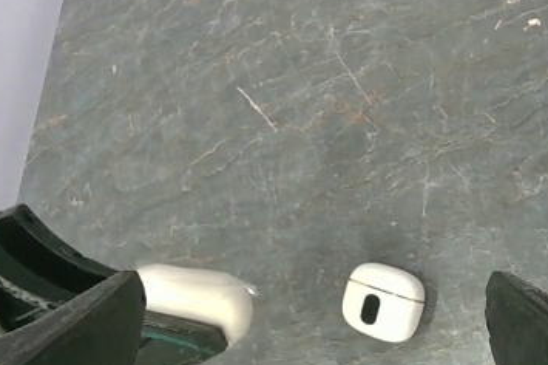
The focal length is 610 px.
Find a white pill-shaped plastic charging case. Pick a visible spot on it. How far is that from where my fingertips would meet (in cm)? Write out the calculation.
Where the fingertips would meet: at (313, 286), depth ≈ 14.9 cm
White pill-shaped plastic charging case: at (383, 300), depth ≈ 37.1 cm
Forward = object depth - fingertip depth = 37.1 - 14.9 = 22.2 cm
Right of the fingertips ≈ 4.0 cm
Down from the fingertips ≈ 4.0 cm
Distance = √(forward² + right² + down²) = √(22.2² + 4.0² + 4.0²) = 22.9 cm
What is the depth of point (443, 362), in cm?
36.4
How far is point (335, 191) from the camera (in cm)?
44.0
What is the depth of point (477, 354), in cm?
35.3
